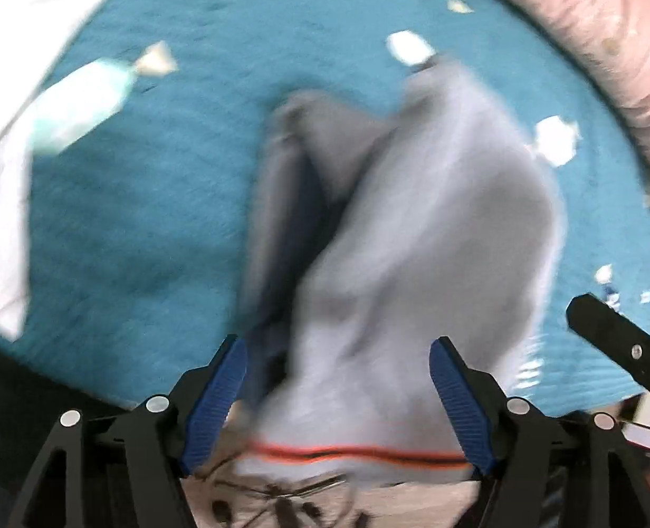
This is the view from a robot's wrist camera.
Next: the spot at (x=323, y=23) or the spot at (x=88, y=121), which is closer to the camera?
the spot at (x=88, y=121)
Is the gap between the camera and the spot at (x=270, y=265) smaller than 380 mm? (yes/no)
yes
Depth estimate for the spot at (x=304, y=246), please. (in millimetres)
about 225 mm
